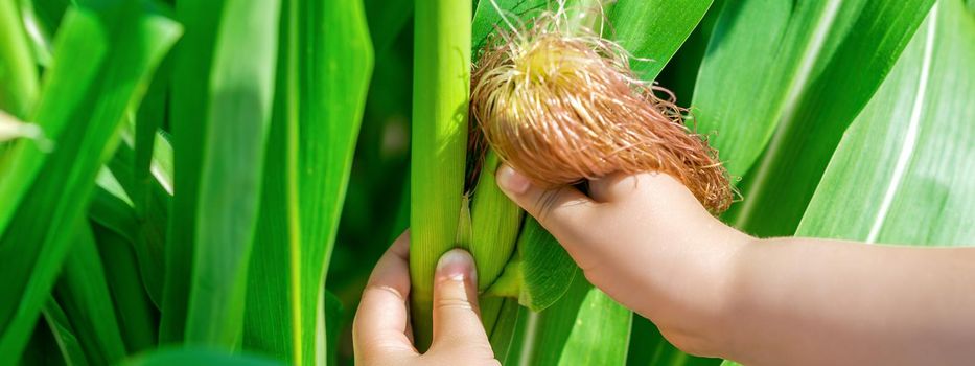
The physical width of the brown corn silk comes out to 50 mm.
